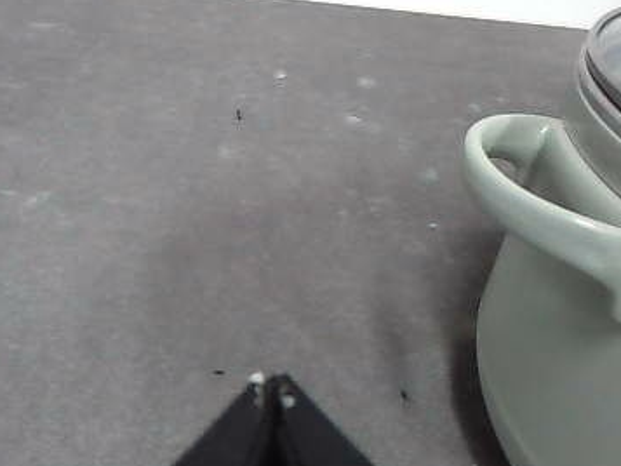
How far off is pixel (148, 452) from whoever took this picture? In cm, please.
roughly 26.5 centimetres
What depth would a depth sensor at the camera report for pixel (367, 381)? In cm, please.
roughly 31.0 centimetres
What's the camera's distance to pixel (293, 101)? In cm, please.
roughly 53.7 centimetres
